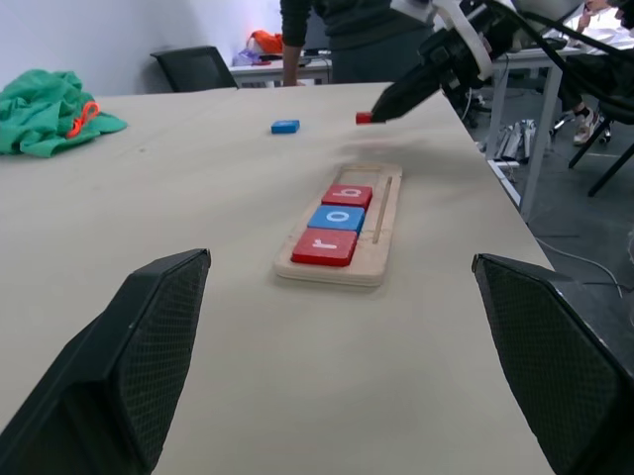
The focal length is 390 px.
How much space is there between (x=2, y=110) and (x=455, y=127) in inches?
21.89

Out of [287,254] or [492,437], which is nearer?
[492,437]

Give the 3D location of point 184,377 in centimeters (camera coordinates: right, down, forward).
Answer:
(-2.8, 3.0, 8.3)

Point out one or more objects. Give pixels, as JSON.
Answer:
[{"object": "person", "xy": [347, 29]}]

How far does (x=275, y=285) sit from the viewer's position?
0.645 ft

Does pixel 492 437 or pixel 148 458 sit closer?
pixel 148 458

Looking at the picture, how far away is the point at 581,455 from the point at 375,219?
182mm

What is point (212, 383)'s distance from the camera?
0.119m

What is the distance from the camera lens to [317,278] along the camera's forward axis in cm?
19.5

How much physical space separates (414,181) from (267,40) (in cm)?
146.8

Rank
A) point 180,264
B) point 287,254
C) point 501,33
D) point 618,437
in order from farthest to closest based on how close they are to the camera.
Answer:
1. point 501,33
2. point 287,254
3. point 180,264
4. point 618,437

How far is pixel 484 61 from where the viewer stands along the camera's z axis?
30.0cm

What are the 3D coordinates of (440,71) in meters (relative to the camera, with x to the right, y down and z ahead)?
(0.103, -0.140, 0.322)

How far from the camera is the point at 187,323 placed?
0.084 meters

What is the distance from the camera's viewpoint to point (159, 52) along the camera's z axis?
0.979 meters

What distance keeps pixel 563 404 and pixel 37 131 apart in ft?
1.866

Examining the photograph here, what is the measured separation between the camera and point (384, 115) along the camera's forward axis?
37.5 cm

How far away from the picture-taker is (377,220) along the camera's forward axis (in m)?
0.237
